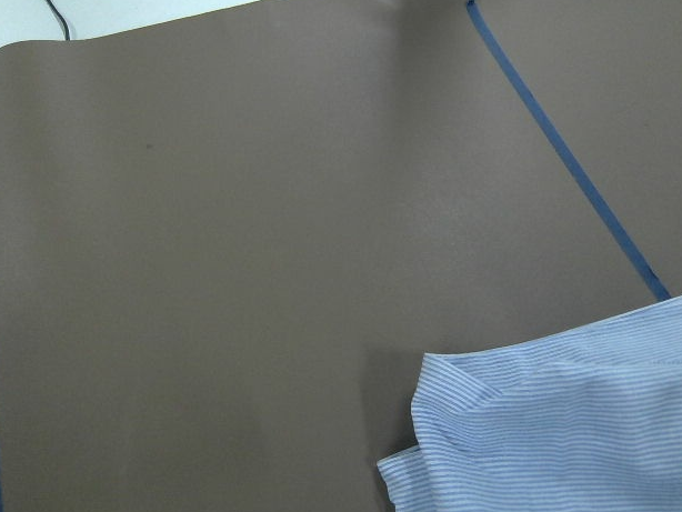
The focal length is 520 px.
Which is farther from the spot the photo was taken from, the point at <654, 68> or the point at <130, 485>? point at <654, 68>
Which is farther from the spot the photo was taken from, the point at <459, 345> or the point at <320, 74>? point at <320, 74>
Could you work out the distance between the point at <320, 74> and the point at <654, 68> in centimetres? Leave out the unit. 26.7
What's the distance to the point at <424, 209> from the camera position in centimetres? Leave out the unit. 34.6
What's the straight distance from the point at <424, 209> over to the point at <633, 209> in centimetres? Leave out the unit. 14.4
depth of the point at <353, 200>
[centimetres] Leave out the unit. 34.7
